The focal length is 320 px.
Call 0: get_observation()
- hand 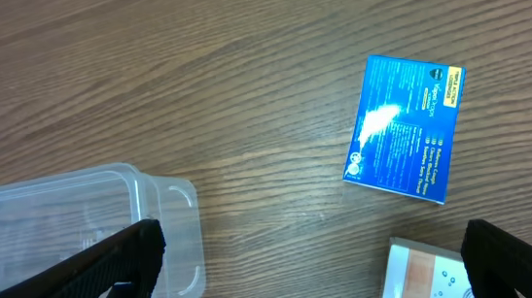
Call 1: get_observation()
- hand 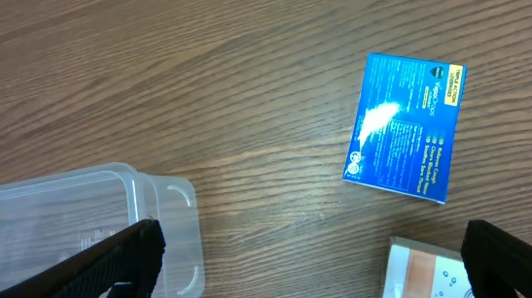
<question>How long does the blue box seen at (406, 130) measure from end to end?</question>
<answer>Estimated 11.3 centimetres.</answer>
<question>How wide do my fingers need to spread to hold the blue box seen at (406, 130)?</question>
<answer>Best guess: 7.9 centimetres.</answer>
